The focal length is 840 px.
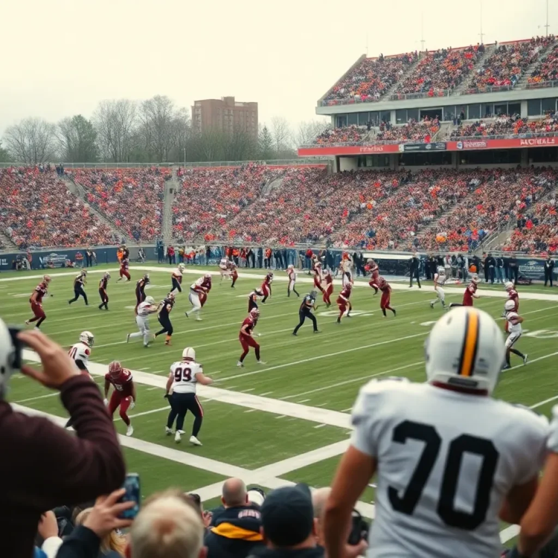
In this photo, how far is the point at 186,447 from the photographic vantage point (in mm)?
12094

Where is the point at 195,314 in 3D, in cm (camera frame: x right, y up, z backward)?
(-246, -106, -2492)

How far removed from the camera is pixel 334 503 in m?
2.70

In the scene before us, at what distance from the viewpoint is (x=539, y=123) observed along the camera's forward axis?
135 ft

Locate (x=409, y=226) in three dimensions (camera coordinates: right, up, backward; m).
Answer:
(6.17, 2.46, -39.72)

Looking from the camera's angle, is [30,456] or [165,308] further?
[165,308]

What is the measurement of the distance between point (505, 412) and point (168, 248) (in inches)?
1611

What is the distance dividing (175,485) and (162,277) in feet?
86.8

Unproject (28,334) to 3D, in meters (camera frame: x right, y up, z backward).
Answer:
(-0.73, -0.16, -2.46)

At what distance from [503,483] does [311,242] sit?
39.9 meters

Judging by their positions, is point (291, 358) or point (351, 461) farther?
point (291, 358)

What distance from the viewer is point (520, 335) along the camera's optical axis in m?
16.7

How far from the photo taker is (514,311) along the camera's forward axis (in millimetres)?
17531

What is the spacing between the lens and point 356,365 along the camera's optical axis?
56.4 ft

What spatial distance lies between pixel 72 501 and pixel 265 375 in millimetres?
14284

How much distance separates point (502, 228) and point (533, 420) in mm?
35524

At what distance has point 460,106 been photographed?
1789 inches

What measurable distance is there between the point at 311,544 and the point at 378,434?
799mm

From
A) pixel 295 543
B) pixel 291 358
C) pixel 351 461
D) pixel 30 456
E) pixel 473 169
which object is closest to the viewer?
pixel 30 456

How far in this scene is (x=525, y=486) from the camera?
2635mm

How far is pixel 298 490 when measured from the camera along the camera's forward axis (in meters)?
3.39

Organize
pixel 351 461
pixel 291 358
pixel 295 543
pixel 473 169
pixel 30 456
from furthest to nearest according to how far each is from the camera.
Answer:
pixel 473 169
pixel 291 358
pixel 295 543
pixel 351 461
pixel 30 456

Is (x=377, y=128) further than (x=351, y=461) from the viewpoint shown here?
Yes
